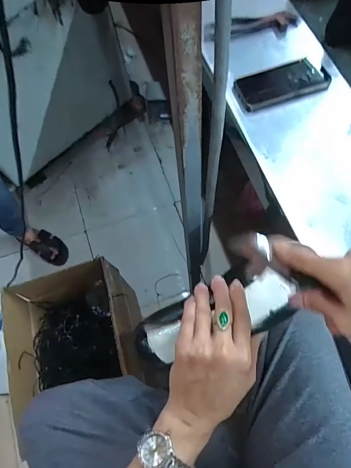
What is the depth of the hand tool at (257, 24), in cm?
65.4
